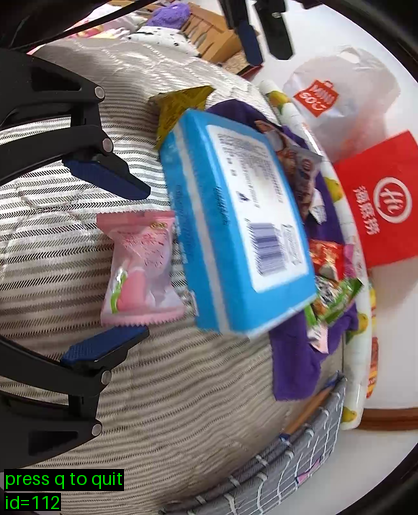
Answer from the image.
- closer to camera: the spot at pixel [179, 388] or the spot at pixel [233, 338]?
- The spot at pixel [179, 388]
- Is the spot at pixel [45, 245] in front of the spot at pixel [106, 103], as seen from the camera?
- Yes
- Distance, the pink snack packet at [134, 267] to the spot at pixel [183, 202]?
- Around 57 millimeters
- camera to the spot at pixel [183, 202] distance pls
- Around 132 millimeters
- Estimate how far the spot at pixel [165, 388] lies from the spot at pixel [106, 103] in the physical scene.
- Around 257 millimeters
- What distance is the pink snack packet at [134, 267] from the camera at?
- Around 104 millimeters
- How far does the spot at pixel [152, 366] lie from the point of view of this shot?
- Around 118 millimeters
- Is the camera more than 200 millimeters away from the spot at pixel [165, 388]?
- No
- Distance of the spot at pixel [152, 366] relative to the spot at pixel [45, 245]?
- Around 107 millimeters
